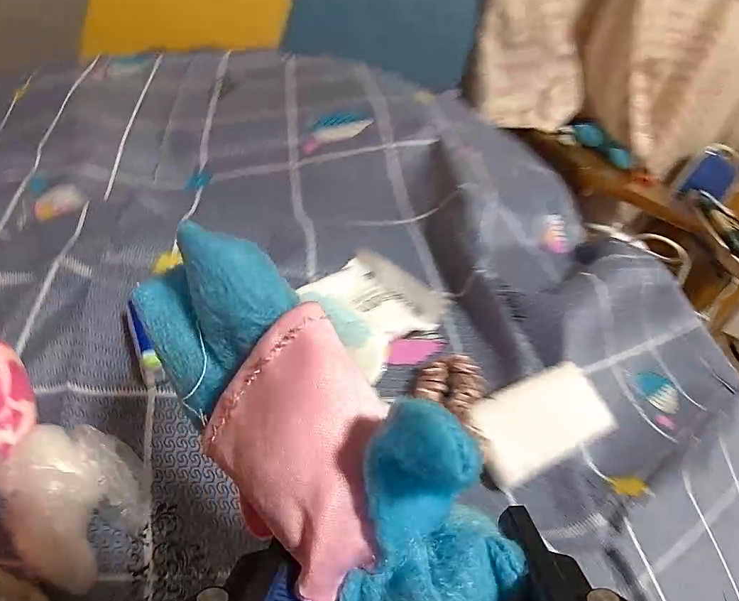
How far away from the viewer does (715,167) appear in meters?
1.35

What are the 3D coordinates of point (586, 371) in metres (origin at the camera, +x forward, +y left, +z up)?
(0.332, -0.183, -0.054)

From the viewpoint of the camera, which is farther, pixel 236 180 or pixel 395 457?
pixel 236 180

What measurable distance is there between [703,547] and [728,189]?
1907mm

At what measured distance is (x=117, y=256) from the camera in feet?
0.91

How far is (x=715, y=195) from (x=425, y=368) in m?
1.93

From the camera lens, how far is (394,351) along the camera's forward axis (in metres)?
0.30

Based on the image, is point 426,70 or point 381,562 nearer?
point 381,562

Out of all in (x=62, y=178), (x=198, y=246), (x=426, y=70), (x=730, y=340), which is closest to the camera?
(x=198, y=246)

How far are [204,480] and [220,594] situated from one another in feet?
0.47

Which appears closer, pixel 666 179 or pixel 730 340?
pixel 666 179

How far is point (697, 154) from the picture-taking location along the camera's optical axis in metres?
1.36

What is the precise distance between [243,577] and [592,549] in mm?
244

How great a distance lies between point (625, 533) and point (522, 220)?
1.121 feet

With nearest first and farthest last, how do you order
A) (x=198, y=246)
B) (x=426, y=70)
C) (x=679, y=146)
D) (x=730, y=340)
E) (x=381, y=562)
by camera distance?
(x=381, y=562) < (x=198, y=246) < (x=426, y=70) < (x=679, y=146) < (x=730, y=340)

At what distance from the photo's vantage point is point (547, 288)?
379mm

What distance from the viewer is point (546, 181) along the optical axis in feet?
1.94

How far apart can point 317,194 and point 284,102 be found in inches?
7.56

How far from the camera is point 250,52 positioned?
649mm

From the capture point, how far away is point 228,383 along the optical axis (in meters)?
0.10

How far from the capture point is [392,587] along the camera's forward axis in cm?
7.7

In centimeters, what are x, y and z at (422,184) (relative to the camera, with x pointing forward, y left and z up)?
(44.7, -5.3, 12.3)

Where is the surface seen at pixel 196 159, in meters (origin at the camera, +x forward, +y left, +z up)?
(0.467, 0.201, 0.172)
